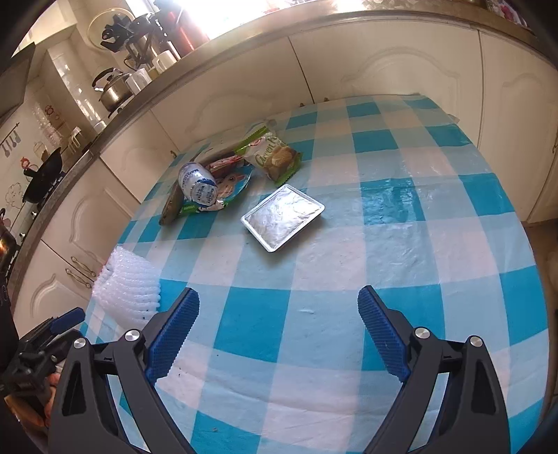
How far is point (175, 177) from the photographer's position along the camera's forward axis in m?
0.40

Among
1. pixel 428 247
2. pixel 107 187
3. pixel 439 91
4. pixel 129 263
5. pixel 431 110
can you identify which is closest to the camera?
pixel 428 247

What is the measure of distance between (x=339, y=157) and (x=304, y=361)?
0.22 metres

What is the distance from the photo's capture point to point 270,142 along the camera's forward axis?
253 millimetres

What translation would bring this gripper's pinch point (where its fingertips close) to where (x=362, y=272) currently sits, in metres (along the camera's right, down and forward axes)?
(0.058, -0.007, 0.017)

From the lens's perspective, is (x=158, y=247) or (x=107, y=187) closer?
(x=158, y=247)

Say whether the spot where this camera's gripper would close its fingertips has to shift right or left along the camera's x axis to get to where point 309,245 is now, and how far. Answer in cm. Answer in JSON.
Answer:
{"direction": "right", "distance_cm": 2.3}

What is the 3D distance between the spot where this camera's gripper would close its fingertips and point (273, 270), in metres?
0.05

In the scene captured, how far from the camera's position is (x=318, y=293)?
0.15 metres

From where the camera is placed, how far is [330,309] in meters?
0.14

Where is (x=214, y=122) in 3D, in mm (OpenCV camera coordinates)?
(-162, -267, 463)

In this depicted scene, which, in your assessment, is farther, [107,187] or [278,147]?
[107,187]

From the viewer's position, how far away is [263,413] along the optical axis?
4.08 inches

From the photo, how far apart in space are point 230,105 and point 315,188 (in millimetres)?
346

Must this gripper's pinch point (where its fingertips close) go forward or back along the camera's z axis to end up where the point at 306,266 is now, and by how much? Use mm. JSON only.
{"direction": "forward", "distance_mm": 38}

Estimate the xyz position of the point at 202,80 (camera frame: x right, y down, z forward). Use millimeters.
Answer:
(-173, -336, 368)

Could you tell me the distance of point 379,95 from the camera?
32.3 cm

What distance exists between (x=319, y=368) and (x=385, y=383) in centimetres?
4.4

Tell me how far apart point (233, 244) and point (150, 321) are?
0.14 metres

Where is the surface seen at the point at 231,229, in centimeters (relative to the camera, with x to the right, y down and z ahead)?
(-5.3, -0.2, 22.7)

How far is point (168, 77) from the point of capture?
0.34 metres

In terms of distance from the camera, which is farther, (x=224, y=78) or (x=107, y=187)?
(x=107, y=187)

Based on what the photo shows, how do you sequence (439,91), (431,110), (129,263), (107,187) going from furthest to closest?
(107,187) > (439,91) > (431,110) > (129,263)

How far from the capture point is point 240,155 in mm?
257

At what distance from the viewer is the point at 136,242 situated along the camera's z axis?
0.985 feet

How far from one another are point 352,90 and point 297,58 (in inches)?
4.96

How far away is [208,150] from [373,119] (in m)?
0.27
